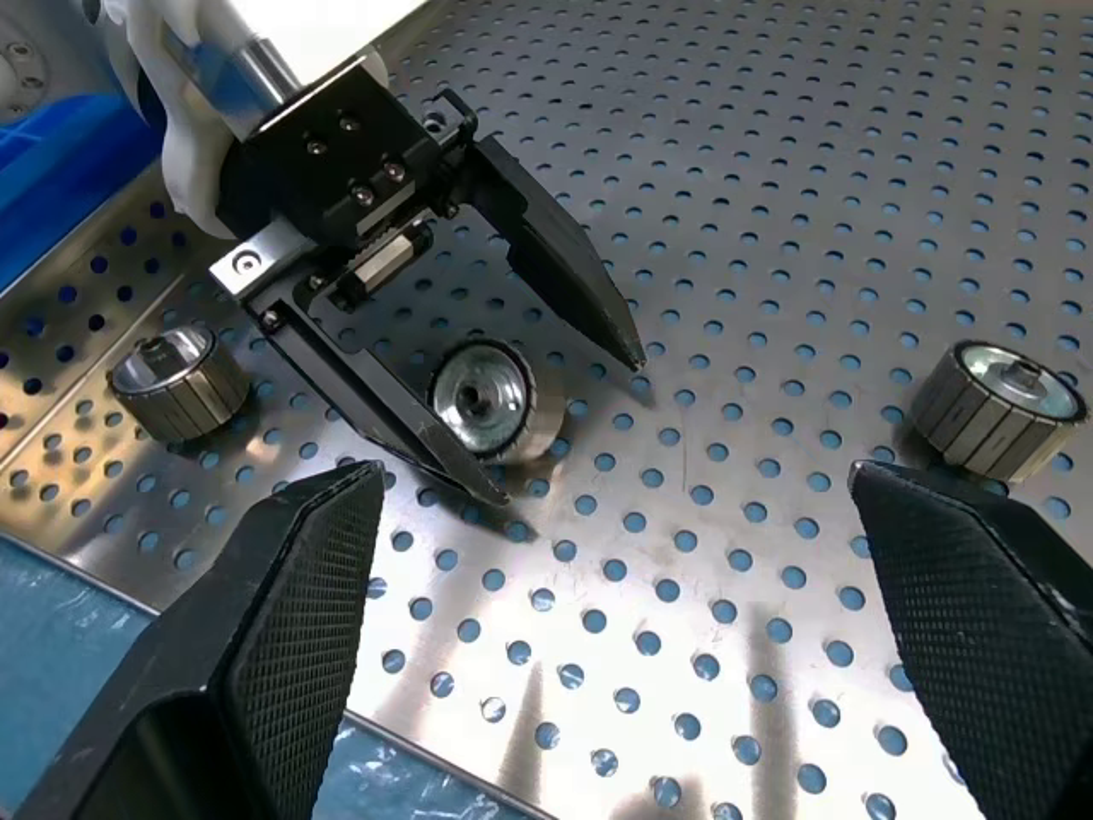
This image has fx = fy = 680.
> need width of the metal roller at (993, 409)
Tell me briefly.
From the image, the width of the metal roller at (993, 409) is estimated at 1.4 inches.
